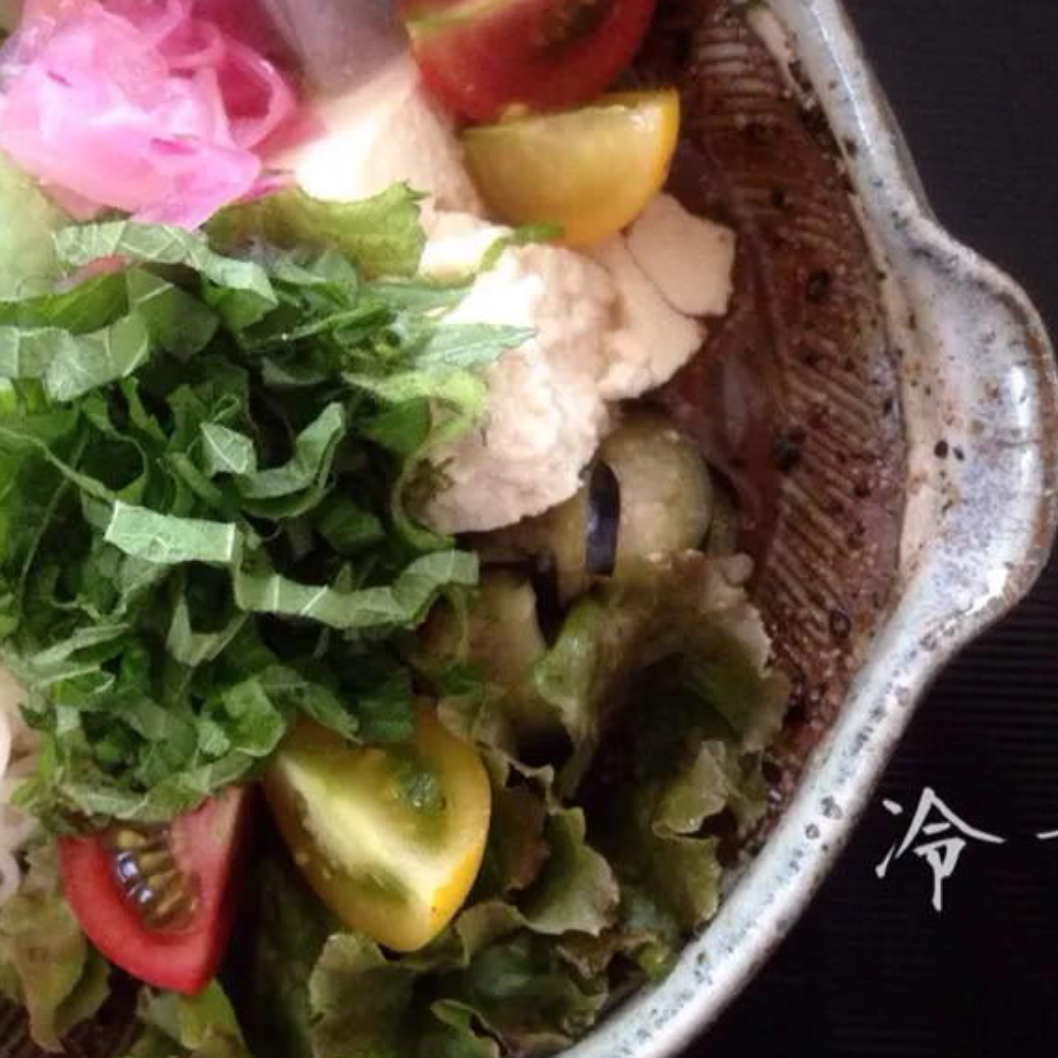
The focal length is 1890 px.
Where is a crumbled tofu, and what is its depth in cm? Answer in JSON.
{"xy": [567, 349], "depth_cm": 23.4}
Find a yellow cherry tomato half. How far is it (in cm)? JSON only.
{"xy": [382, 826], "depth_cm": 22.2}
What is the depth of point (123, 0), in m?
0.237
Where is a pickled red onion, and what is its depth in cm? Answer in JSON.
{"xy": [138, 60], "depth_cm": 23.1}
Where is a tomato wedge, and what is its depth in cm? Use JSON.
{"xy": [537, 13], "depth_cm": 23.0}
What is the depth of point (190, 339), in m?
0.211
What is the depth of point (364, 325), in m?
0.211
